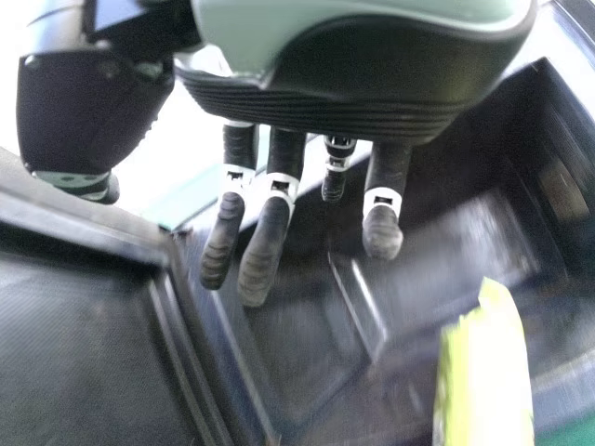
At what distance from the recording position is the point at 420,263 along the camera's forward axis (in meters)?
0.507

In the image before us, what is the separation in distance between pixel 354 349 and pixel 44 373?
1.385 feet

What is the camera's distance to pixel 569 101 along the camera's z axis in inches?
7.37

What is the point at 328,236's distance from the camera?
492 millimetres

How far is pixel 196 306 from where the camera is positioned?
0.261 metres

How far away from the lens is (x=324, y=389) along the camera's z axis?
349mm

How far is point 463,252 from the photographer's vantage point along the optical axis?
0.482m

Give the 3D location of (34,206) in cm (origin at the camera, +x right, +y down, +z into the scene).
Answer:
(-14.5, 0.3, 14.4)

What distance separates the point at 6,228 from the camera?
124 mm

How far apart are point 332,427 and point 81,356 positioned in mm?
224

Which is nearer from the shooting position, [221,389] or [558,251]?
[221,389]

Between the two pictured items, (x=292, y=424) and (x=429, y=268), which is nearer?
(x=292, y=424)

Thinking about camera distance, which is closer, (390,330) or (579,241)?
(579,241)

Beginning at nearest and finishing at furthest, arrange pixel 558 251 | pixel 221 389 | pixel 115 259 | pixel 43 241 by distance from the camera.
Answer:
1. pixel 43 241
2. pixel 115 259
3. pixel 221 389
4. pixel 558 251

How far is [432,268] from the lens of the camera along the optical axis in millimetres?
499

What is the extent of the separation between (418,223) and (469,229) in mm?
80

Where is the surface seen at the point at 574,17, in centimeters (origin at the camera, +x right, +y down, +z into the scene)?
(18.3, -12.7, 16.9)

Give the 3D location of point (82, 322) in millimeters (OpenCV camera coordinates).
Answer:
(-123, 66, 152)

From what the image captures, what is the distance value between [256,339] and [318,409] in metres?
0.108

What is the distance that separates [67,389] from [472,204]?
520 millimetres

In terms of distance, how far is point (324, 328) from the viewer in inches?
17.11

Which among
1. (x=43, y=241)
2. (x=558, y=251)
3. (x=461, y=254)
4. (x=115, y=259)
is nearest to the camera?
(x=43, y=241)

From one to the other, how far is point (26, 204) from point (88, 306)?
2.62 inches
